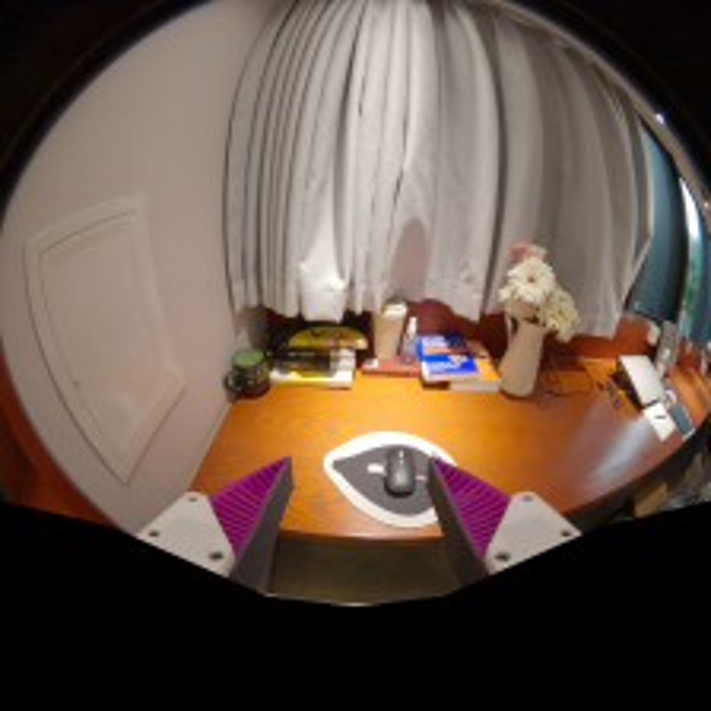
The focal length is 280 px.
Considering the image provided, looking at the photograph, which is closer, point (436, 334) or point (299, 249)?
point (299, 249)

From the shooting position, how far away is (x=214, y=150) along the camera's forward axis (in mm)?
401

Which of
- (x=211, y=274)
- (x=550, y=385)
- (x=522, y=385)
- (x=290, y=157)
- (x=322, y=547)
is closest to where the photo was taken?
(x=290, y=157)

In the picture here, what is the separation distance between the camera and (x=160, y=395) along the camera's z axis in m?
0.373

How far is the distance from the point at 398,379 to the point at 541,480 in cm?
45.7

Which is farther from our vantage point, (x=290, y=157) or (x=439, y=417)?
(x=439, y=417)

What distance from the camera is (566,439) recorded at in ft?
1.730

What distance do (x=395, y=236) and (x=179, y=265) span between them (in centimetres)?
44.2

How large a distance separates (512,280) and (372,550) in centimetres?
117.2

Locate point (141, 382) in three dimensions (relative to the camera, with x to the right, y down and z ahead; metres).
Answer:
(-0.329, 0.043, 0.328)

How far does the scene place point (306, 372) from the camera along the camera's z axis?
2.367ft

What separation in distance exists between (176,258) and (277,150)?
0.318m

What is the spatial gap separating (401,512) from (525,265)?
57.1 centimetres

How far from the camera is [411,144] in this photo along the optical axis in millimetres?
447

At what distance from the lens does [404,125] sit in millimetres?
431

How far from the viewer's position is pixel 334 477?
48.7 centimetres

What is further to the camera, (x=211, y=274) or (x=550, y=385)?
(x=550, y=385)

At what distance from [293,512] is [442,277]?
2.235ft

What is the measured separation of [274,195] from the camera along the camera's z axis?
0.514 meters

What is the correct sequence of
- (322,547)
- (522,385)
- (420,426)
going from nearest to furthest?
(420,426) → (522,385) → (322,547)

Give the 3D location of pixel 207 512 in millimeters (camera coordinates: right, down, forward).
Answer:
(-59, 63, 85)

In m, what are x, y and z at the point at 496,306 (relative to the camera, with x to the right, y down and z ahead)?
(0.386, -0.133, 0.687)

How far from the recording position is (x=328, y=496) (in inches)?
17.88
